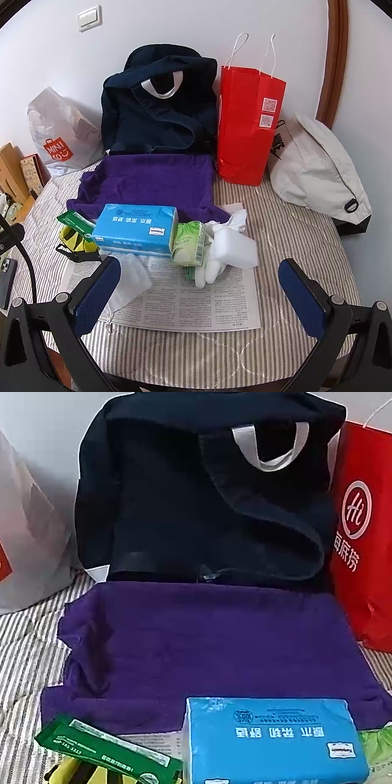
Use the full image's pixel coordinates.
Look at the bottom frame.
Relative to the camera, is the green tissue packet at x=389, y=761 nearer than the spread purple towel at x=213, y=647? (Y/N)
Y
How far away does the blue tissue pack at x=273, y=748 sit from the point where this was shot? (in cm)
28.5 centimetres
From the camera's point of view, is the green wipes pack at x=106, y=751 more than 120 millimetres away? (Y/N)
Y
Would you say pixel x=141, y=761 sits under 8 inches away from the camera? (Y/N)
N
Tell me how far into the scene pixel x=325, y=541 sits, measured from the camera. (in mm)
561 millimetres
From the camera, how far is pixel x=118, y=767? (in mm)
288 millimetres
